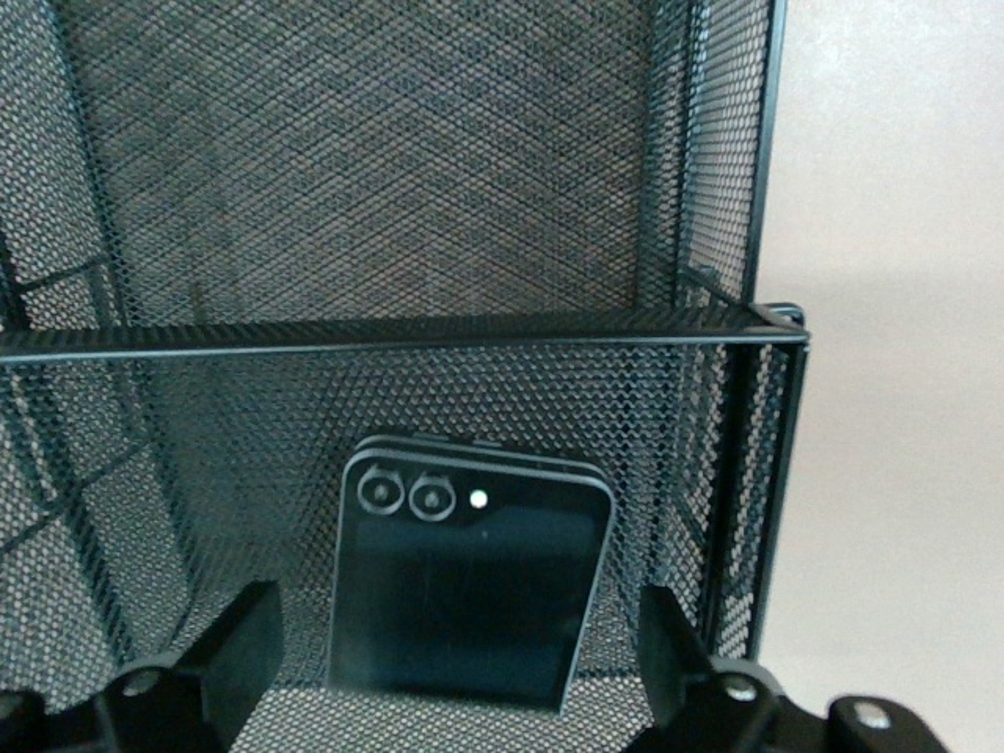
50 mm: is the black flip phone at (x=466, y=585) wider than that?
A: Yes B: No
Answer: A
